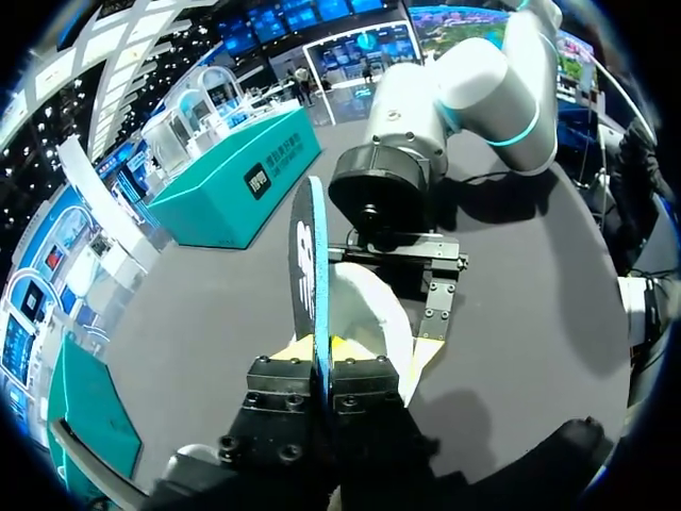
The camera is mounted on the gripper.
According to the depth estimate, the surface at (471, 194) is 29.3 cm from the camera.
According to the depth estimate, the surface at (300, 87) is 452.3 cm from the camera.
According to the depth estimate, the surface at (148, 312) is 36.0 cm from the camera.
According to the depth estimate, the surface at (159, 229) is 337.1 cm from the camera.
